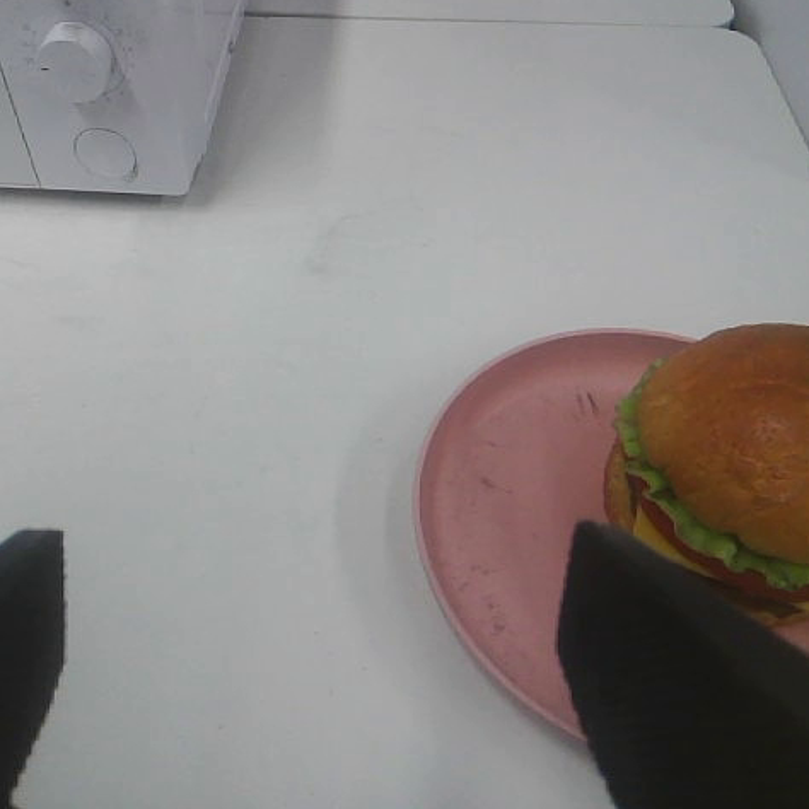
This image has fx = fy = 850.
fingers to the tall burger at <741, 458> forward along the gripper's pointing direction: 7 inches
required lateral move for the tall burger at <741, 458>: right
